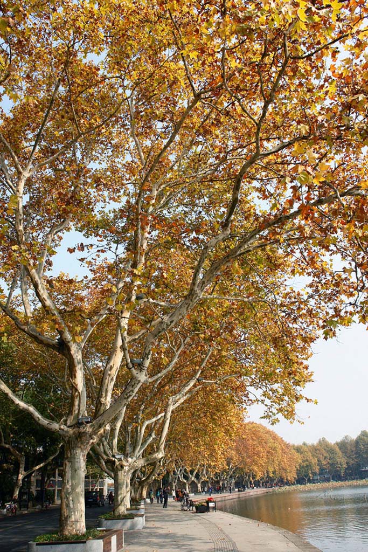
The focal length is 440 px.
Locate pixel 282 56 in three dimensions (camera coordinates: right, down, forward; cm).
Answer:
(167, -371, 747)

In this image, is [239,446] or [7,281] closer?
[7,281]

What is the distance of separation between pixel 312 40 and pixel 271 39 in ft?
5.13

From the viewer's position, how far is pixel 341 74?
7160 millimetres

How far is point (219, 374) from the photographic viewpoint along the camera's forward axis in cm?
2075

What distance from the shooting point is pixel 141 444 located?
1936 cm

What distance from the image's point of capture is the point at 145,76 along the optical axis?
10828mm

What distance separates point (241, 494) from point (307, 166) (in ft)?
264

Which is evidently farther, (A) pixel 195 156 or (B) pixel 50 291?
(B) pixel 50 291

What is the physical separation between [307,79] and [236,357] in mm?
11619

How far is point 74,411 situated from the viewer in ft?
33.7

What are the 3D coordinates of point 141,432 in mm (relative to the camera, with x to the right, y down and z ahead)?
(-1790, 6666, 18797)

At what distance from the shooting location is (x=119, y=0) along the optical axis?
965 centimetres

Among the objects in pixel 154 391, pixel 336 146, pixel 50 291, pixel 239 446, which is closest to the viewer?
pixel 336 146

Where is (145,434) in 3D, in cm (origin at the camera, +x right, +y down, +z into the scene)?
(-276, 1127, 3136)

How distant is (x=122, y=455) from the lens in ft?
57.9

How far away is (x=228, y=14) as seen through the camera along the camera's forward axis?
6.43 meters

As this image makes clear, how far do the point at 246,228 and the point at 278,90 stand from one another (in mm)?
3741

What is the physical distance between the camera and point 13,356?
2617 centimetres

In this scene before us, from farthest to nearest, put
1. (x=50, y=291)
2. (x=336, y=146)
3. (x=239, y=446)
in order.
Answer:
(x=239, y=446), (x=50, y=291), (x=336, y=146)

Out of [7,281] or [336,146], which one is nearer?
[336,146]

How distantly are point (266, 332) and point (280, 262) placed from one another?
3066 mm

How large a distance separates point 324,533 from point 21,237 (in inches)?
765
